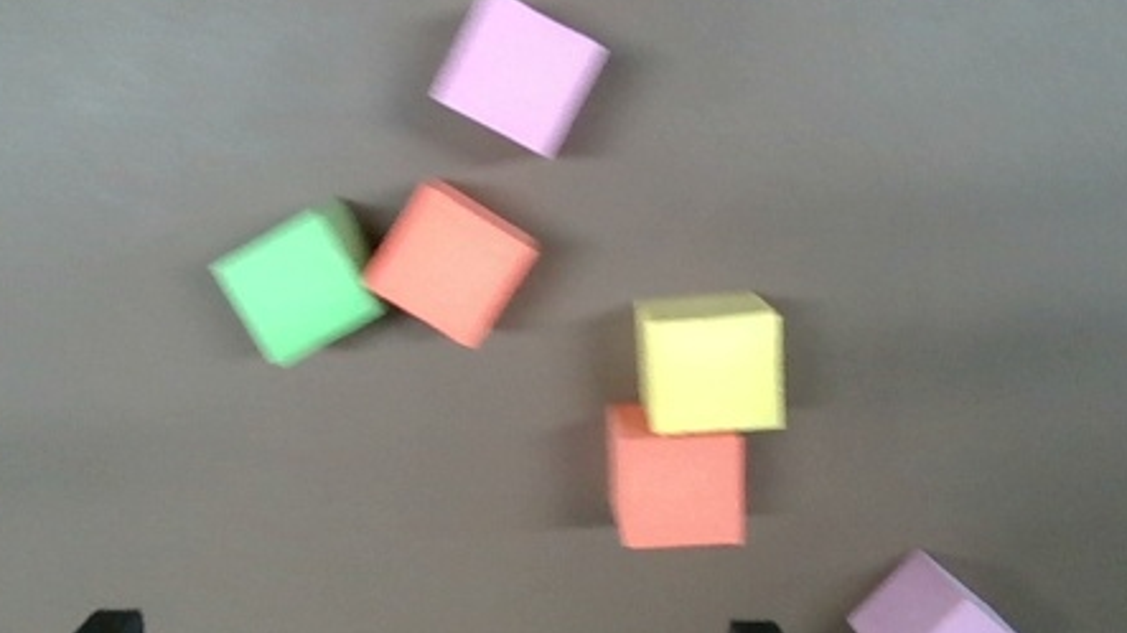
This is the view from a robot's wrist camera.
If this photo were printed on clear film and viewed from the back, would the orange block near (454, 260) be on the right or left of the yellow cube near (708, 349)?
right

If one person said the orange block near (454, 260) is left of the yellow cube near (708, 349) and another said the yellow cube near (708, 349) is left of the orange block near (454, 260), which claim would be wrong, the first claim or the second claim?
the second claim

